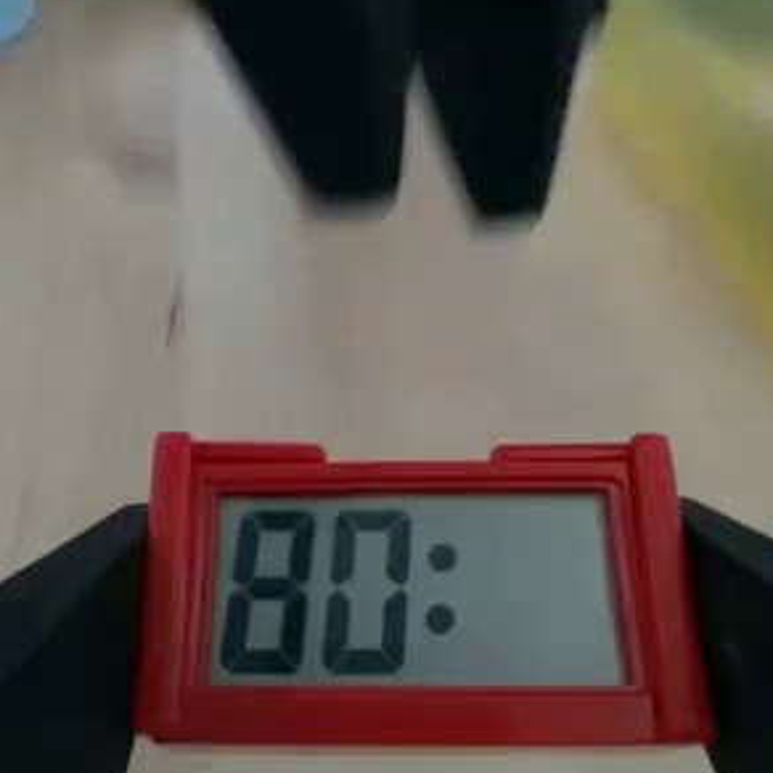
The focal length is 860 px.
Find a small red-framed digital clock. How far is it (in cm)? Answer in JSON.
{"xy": [401, 602], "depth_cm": 9.8}
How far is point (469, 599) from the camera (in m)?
0.098
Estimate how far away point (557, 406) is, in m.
0.302
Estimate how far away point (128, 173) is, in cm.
35.3
